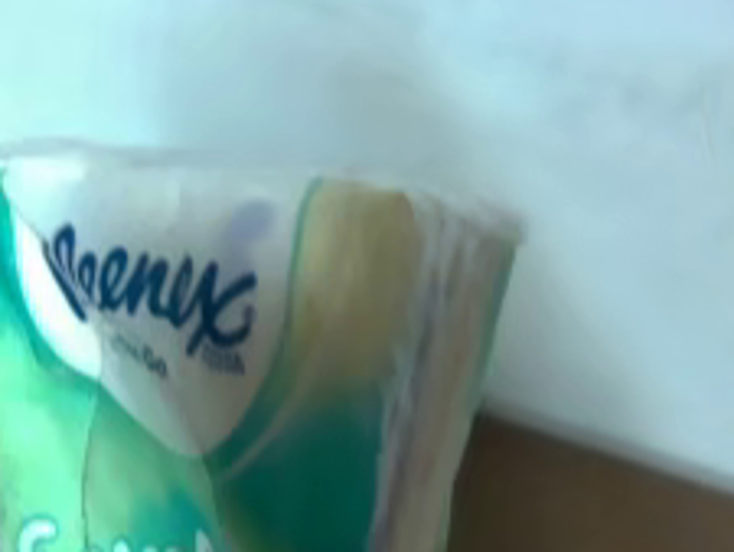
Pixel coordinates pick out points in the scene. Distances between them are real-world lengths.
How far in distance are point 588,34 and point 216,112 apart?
10.5cm

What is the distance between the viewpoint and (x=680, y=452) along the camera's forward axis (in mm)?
381

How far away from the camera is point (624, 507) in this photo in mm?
370

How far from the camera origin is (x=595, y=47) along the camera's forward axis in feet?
0.874

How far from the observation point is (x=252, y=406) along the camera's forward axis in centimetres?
7.9

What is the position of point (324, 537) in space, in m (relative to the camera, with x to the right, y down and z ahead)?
(-0.003, 0.020, 0.079)

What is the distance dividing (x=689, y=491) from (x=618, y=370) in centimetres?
6.1

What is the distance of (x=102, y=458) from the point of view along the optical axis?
0.090 metres

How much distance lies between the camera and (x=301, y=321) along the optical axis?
0.079m

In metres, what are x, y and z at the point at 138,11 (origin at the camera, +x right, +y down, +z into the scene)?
(-0.062, -0.071, 0.283)

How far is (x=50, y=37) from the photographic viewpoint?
29.6 cm

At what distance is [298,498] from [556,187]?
23.5 centimetres

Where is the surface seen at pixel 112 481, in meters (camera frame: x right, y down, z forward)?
(-0.022, 0.018, 0.090)

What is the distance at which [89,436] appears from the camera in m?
0.090

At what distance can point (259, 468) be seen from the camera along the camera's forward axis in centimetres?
7.8

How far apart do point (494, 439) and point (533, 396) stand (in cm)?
2.0
